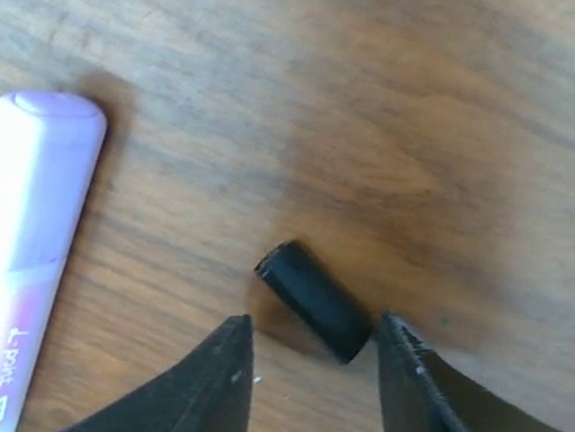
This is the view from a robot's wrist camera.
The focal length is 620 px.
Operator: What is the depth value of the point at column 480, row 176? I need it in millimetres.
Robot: 131
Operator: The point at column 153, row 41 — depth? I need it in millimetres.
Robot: 135
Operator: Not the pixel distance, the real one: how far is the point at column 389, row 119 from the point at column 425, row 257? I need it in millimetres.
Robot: 33
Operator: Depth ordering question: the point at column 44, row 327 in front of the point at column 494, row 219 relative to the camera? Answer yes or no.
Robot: no
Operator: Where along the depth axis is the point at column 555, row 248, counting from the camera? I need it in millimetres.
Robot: 134
